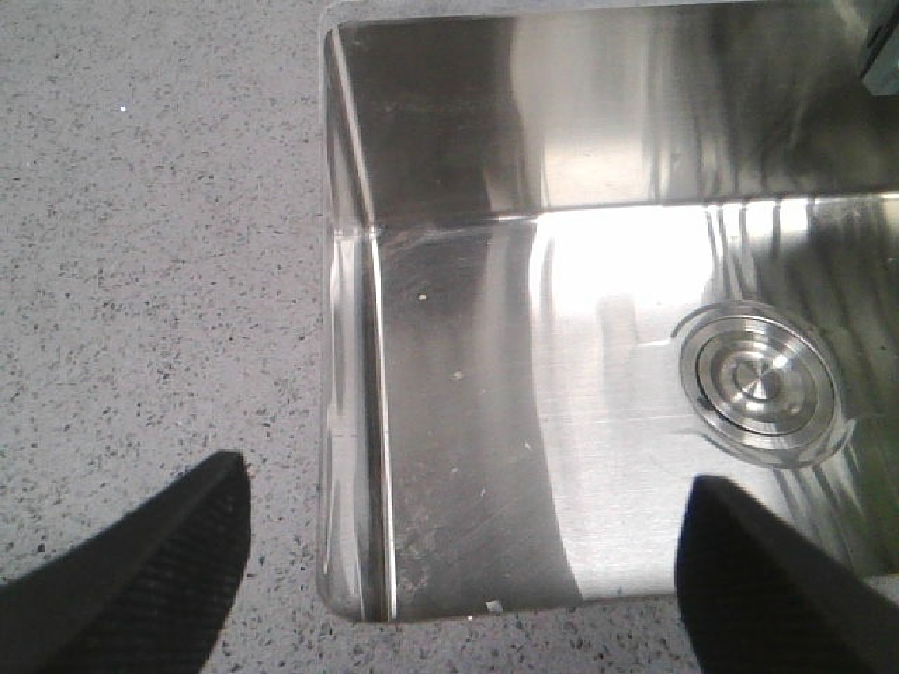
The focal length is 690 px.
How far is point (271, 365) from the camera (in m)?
0.285
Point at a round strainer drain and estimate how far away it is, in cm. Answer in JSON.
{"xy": [756, 379], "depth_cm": 50.7}
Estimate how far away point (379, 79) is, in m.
0.453
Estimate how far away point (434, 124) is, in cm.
48.8
